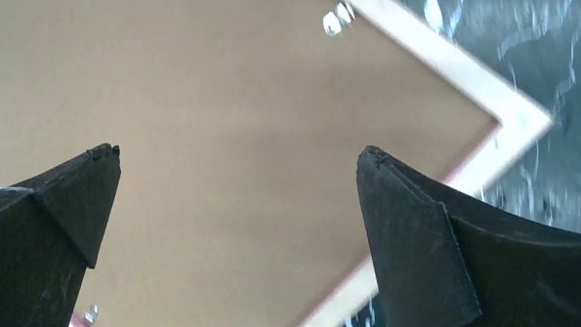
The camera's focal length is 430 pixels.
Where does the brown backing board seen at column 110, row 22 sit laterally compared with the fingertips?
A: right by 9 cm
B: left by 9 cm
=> B
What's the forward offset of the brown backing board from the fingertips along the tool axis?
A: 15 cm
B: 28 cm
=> A
